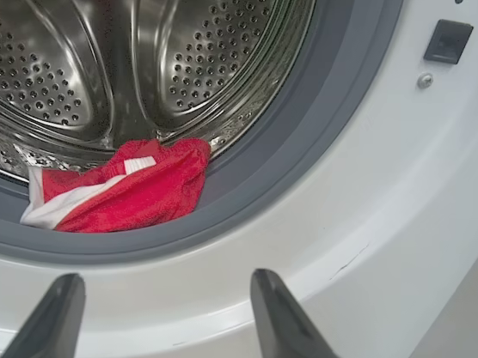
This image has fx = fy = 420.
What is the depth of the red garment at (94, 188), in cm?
28.9
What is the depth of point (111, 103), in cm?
57.0
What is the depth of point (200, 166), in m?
0.294
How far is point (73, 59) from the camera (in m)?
0.532
